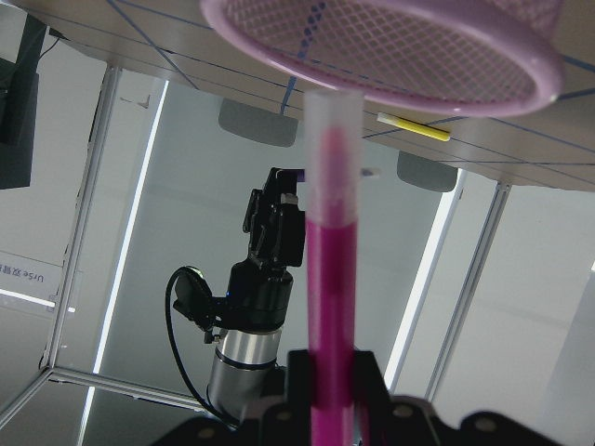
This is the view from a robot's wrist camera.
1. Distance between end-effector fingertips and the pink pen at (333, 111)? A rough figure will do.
10 cm
